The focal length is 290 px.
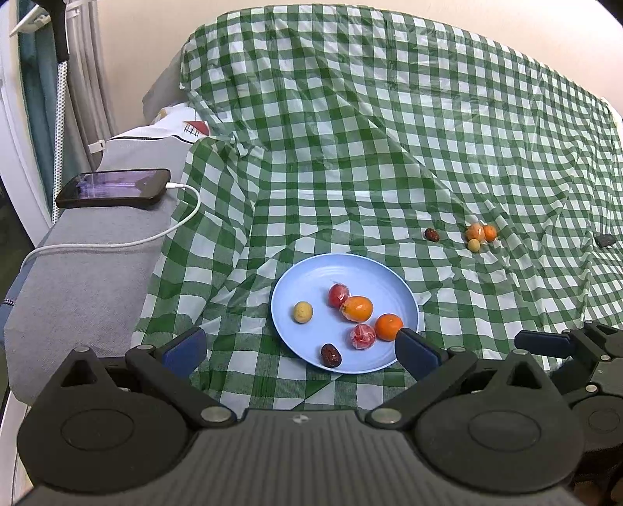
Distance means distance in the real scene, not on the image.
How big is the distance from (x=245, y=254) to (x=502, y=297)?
444mm

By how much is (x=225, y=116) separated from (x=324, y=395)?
60.5 cm

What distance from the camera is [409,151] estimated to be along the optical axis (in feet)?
1.94

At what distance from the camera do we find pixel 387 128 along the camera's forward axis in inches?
22.87

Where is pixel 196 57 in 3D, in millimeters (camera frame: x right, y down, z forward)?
(-256, -489, 541)

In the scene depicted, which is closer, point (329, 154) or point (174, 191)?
point (174, 191)

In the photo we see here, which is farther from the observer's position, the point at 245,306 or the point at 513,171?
the point at 513,171

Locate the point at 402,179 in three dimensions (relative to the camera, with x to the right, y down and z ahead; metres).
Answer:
(0.217, -0.174, 0.585)

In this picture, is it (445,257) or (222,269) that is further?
(445,257)

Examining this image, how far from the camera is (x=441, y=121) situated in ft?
1.99

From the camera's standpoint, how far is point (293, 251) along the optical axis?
1.529 ft

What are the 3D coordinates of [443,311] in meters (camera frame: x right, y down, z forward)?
(0.209, 0.076, 0.389)

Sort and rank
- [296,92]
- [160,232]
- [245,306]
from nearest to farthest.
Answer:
1. [160,232]
2. [245,306]
3. [296,92]

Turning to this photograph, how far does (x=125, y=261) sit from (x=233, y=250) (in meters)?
0.17

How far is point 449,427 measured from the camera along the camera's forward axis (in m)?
0.05

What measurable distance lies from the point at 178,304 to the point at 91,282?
92mm

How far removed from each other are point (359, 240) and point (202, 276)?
286 mm

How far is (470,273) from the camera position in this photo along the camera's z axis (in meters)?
0.45

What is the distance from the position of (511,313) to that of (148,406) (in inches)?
19.51

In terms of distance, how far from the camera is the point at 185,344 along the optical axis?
114 mm

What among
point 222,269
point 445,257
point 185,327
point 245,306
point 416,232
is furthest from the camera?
point 416,232

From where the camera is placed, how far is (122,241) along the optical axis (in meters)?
0.26

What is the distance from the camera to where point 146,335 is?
8.73 inches
